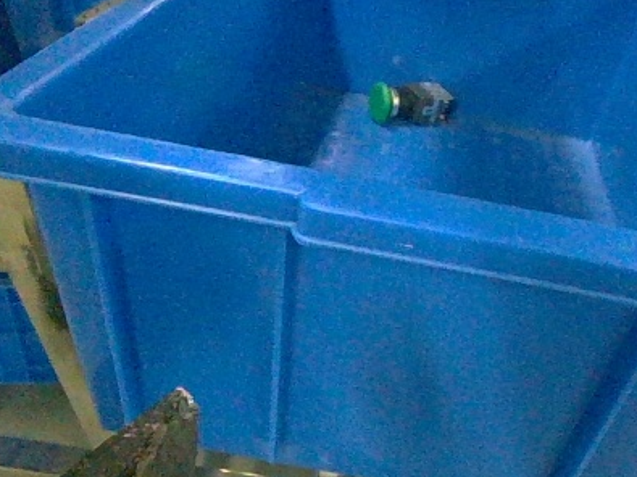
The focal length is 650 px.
What's nearer the camera in this picture, the green button at (408, 103) or point (428, 377)? That would be point (428, 377).
Determine whether point (629, 179) is located at a distance greater than 0.9 m from the camera. Write 1 for yes and 0 for no. 0
What distance is point (323, 52) from the camera at? Roughly 0.625 m.
I'd like to know the distance between point (176, 213) and the green button at (408, 103). Close to 0.442 m.
Between point (629, 179) and point (315, 253), how far is it? I get 0.384 m.
I wonder if point (602, 205) is further away from the camera than point (239, 344). Write 1 for yes and 0 for no. 1
Using depth, how far is point (428, 377) from point (323, 52)? My estimate is 0.448 m.
